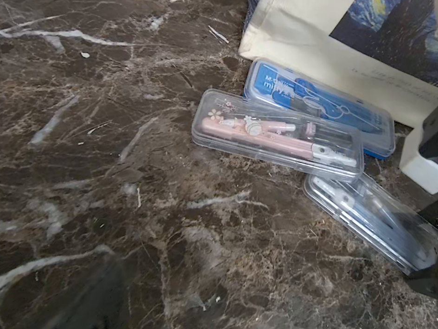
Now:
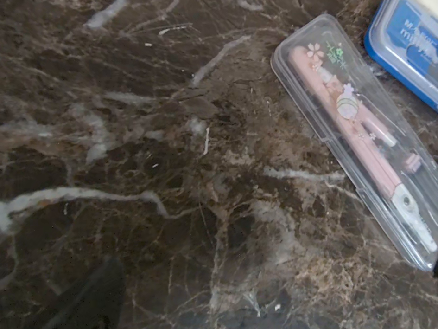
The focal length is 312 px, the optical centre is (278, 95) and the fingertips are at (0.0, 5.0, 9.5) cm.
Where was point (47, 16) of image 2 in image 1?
out of view
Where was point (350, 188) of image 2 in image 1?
[256, 198]
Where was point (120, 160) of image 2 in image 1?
[73, 229]
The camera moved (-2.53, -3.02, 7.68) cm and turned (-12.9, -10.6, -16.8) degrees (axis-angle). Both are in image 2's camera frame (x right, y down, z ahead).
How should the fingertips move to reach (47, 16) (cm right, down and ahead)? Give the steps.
In image 1: out of view, so can't triangulate
Estimated depth ≈ 14.2 cm
Right of the camera ≈ -10.5 cm
Down from the camera ≈ -3.4 cm
Offset = (right, down, depth) - fingertips = (-10.5, -3.4, 14.2) - (0.0, 5.0, 9.5) = (-10.5, -8.4, 4.7) cm
Would closing now pinch that exact spot? no
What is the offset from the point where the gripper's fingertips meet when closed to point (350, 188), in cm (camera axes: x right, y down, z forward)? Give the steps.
In image 1: (256, 198)
Lens distortion: small
Without the rotation = (256, 198) rotated by (12.9, 10.6, 16.8) degrees = (295, 123)
Parallax in y = 123 - 188 = -65 px
Pixels from centre = 123 - 95 = 28 px
Depth = (focal length · move down - pixels from centre · move ahead) / parallax = (312 · (-3.02) - 28 · 7.68) / (-65) = (-942.24 - 215.04) / (-65) = -1157.28 / (-65) = 17.8 cm
Right of the camera ≈ 4.1 cm
Down from the camera ≈ 5.0 cm
Offset = (right, down, depth) - fingertips = (4.1, 5.0, 17.8) - (0.0, 5.0, 9.5) = (4.1, 0.0, 8.3) cm
Would closing now pinch that exact spot? no
